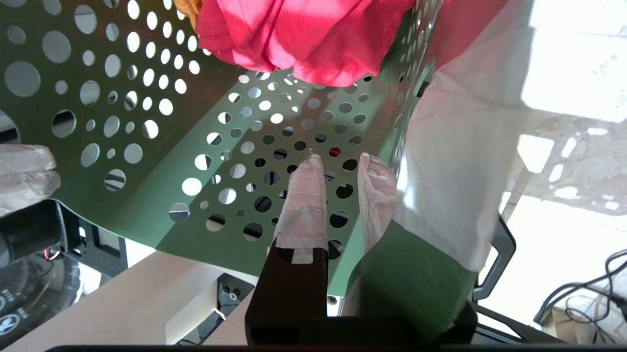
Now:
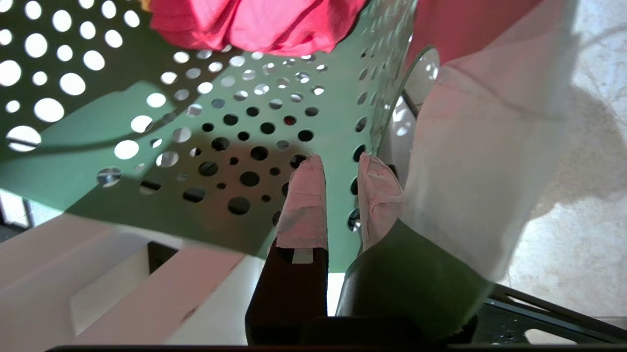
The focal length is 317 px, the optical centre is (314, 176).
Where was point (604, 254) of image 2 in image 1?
out of view
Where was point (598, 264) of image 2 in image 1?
out of view
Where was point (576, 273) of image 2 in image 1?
out of view
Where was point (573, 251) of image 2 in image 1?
out of view
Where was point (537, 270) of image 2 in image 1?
out of view
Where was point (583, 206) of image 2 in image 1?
out of view
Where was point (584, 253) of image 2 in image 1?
out of view
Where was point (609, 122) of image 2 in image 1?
out of view
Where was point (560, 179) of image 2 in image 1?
out of view
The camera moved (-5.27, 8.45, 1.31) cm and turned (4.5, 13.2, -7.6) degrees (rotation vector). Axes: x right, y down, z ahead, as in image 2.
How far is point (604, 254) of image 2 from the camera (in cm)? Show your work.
Same point in image 1: out of view, so can't triangulate
Depth ≈ 61.9 cm
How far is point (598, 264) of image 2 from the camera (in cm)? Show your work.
Same point in image 1: out of view, so can't triangulate
Depth ≈ 62.9 cm
